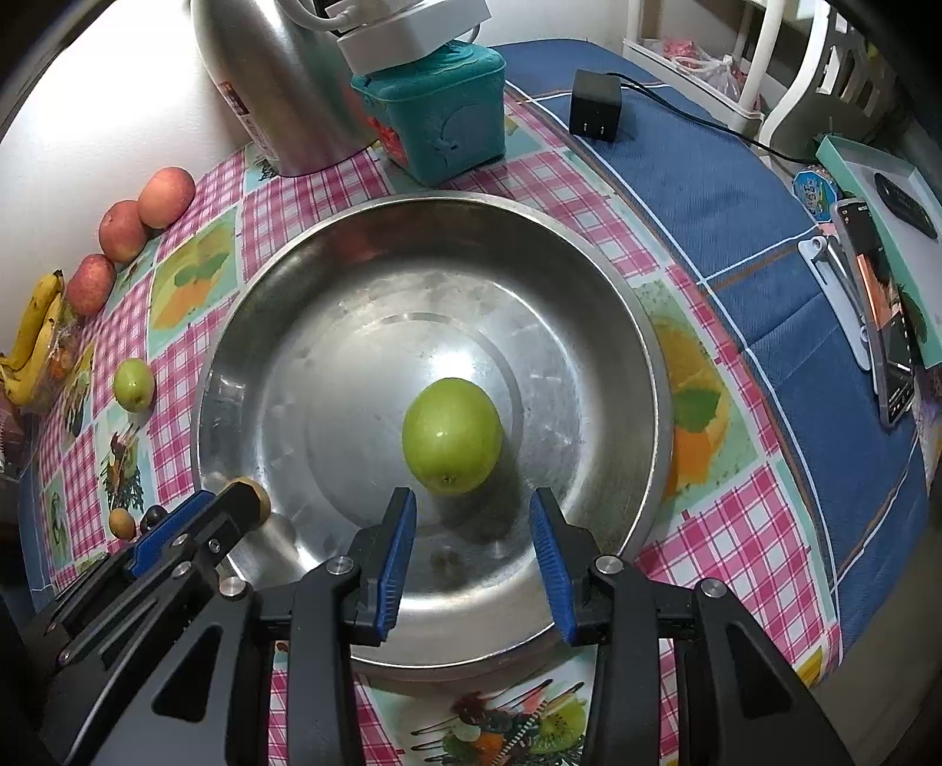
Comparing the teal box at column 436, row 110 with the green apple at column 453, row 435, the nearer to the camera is the green apple.
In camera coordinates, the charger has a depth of 19.0cm.
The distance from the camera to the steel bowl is 19.2cm.
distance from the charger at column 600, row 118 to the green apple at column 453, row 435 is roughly 25.1cm
